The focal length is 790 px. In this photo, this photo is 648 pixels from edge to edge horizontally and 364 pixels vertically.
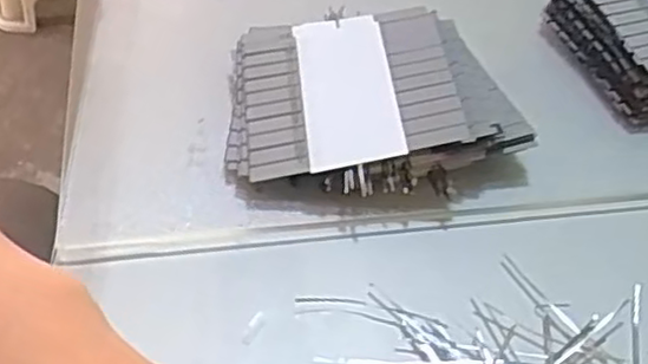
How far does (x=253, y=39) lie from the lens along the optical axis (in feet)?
1.098

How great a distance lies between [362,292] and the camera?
258mm

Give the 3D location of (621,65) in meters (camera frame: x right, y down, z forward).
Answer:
(0.120, -0.047, 0.324)

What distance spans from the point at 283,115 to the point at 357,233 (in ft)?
0.181

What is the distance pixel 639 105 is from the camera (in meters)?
0.318

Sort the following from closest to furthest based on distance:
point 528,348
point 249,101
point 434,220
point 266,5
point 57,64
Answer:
1. point 528,348
2. point 434,220
3. point 249,101
4. point 266,5
5. point 57,64

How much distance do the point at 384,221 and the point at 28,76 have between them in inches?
59.18

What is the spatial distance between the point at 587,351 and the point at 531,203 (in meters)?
0.062

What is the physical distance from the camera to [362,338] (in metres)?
0.246

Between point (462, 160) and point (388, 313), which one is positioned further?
point (462, 160)

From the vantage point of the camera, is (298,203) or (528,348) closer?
(528,348)

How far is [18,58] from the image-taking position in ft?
5.425

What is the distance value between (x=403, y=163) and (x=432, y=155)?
0.036ft

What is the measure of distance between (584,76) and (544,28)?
0.111 feet

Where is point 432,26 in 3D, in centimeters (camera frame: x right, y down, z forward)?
(4.6, -6.5, 33.4)

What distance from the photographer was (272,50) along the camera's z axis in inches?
12.91

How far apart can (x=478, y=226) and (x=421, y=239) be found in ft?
0.071

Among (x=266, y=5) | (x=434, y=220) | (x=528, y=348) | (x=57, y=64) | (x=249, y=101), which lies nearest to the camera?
(x=528, y=348)

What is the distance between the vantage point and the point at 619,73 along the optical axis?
326mm

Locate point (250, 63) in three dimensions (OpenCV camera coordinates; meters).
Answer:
(-0.030, -0.049, 0.326)

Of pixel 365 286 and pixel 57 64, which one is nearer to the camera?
pixel 365 286

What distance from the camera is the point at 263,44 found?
33.2cm

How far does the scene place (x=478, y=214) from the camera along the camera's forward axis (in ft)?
0.934
